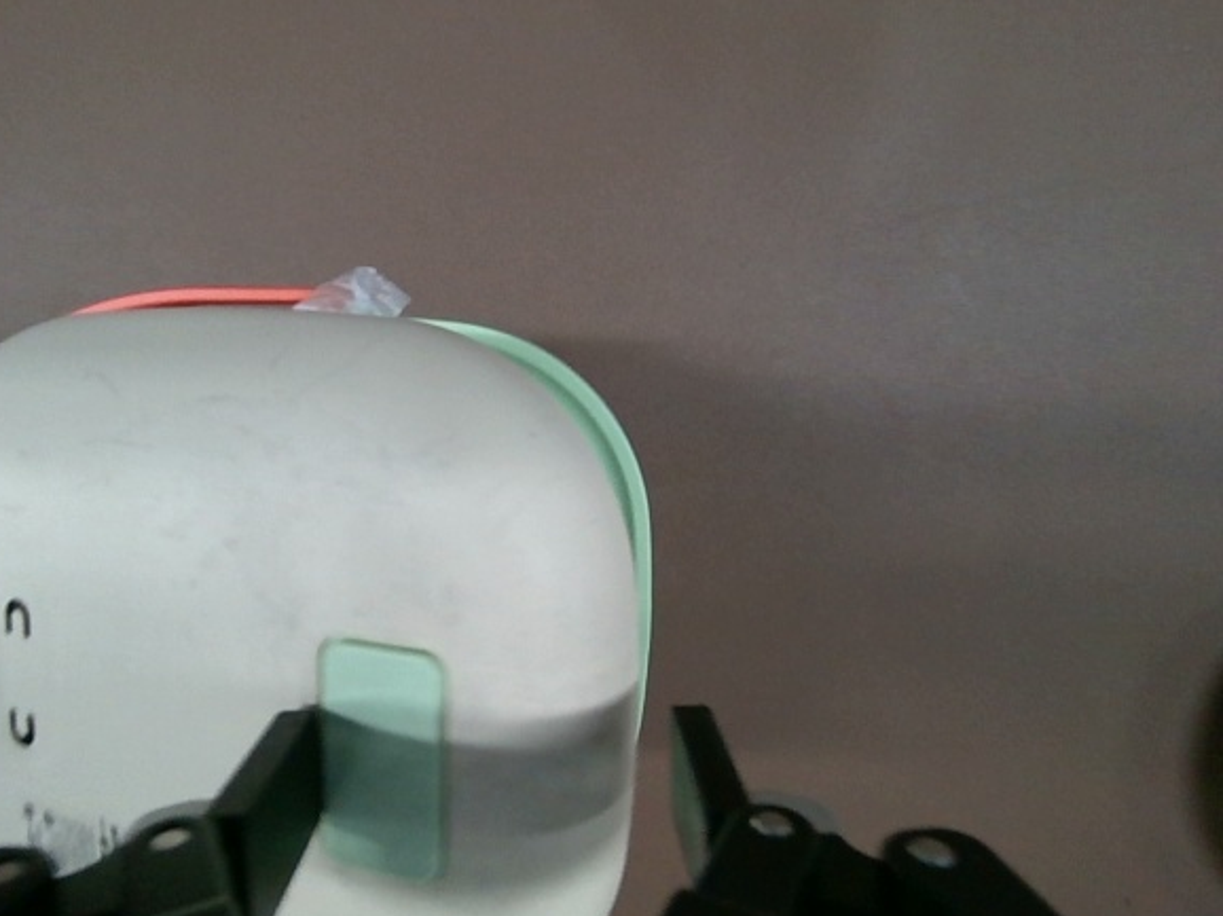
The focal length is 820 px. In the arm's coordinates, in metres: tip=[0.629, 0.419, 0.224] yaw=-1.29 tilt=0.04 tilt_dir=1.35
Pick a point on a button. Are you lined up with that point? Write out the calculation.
Button: pixel (381, 756)
Where the gripper would land: (504, 717)
Gap right in the image ~ -0.020 m
Gap up in the image ~ 0.000 m
Image right, in the arm's axes = (cos(yaw), sin(yaw)) = (cos(-1.29), sin(-1.29)) = (0.277, -0.961)
Image up, in the arm's axes = (-sin(yaw), cos(yaw)) = (0.961, 0.277)
Move = gap right * image right + gap up * image up = -0.020 * (0.277, -0.961) + 0.000 * (0.961, 0.277) = (-0.006, 0.019) m
Goal = tip + move = (0.629, 0.419) + (-0.006, 0.019) = (0.623, 0.438) m
Distance to move = sqrt((-0.006)**2 + 0.019**2) = 0.01992 m
Lined up (within 0.02 m)? 0.01992 < 0.02, so yes
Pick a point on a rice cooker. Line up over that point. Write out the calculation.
Rice cooker: pixel (274, 606)
Where the gripper would land: (504, 717)
Gap right in the image ~ -0.038 m
Gap up in the image ~ 0.026 m
Image right, in the arm's axes = (cos(yaw), sin(yaw)) = (cos(-1.29), sin(-1.29)) = (0.277, -0.961)
Image up, in the arm's axes = (-sin(yaw), cos(yaw)) = (0.961, 0.277)
Move = gap right * image right + gap up * image up = -0.038 * (0.277, -0.961) + 0.026 * (0.961, 0.277) = (0.014, 0.044) m
Goal = tip + move = (0.629, 0.419) + (0.014, 0.044) = (0.643, 0.463) m
Distance to move = sqrt(0.014**2 + 0.044**2) = 0.046 m
Already lined up (within 0.02 m)? 0.046 >= 0.02, so no
